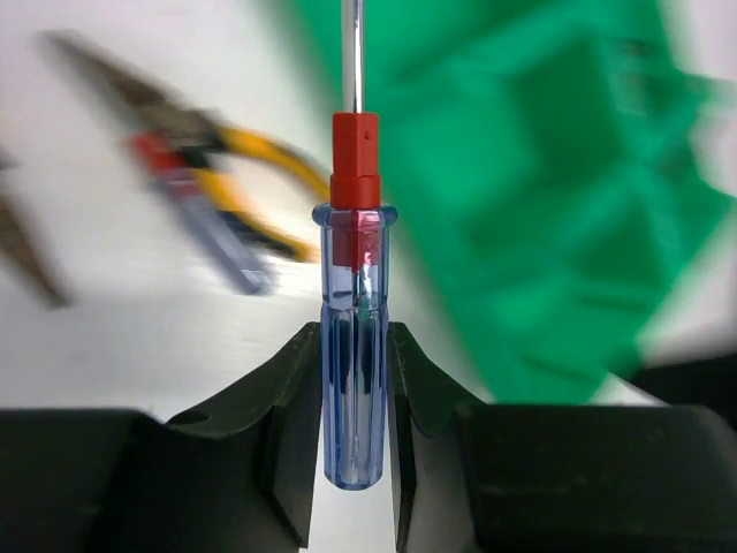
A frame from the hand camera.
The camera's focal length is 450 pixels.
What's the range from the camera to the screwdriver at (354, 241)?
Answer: 4.9 inches
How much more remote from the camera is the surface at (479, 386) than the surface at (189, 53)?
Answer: 4.9 inches
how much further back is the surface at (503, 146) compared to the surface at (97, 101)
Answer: 5.7 inches
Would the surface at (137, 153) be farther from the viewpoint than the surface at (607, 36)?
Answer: No
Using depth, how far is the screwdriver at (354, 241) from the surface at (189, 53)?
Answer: 7.4 inches
